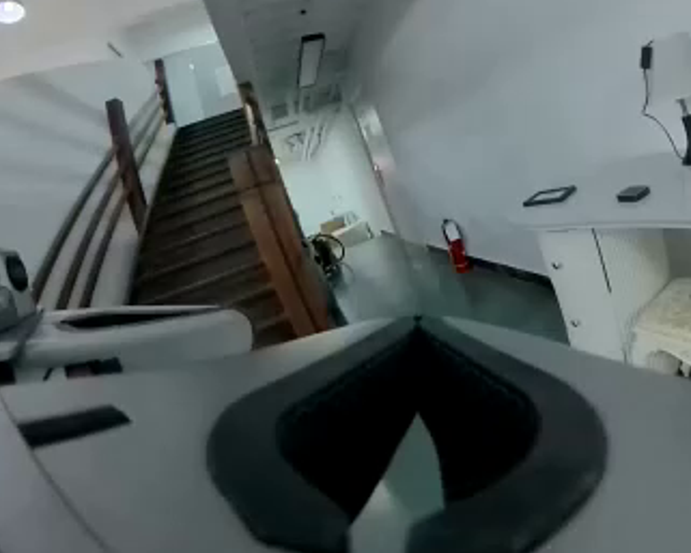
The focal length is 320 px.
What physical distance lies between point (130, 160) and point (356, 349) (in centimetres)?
401.8

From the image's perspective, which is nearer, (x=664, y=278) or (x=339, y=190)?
(x=664, y=278)

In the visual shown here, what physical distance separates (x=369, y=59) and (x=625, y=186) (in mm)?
3118

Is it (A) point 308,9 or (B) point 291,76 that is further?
(B) point 291,76

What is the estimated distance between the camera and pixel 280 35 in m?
2.69

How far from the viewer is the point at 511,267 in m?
2.13

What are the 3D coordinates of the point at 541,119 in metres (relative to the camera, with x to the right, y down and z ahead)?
(0.920, -0.702, 1.214)

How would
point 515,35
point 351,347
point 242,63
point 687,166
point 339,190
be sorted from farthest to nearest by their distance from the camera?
point 339,190
point 242,63
point 515,35
point 687,166
point 351,347

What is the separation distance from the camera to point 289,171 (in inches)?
179.29

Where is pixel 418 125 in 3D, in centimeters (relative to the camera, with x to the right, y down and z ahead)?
(60.3, -127.4, 252.2)

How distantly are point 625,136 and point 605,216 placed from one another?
23.63 inches

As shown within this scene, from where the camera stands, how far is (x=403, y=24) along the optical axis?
1.97m

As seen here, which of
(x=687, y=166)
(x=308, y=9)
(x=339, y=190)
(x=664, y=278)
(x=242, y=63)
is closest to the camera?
(x=687, y=166)

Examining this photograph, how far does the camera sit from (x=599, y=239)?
739mm

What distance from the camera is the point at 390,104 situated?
9.473ft

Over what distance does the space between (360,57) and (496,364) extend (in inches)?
156.42

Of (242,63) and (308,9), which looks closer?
(308,9)

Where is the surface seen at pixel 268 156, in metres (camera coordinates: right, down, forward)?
(-0.330, -0.469, 1.276)

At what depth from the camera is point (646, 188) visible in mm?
576

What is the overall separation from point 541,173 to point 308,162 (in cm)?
362.8

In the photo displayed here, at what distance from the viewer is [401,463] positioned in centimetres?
141.1

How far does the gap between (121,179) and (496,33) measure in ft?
11.97

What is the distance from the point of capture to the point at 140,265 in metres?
2.77
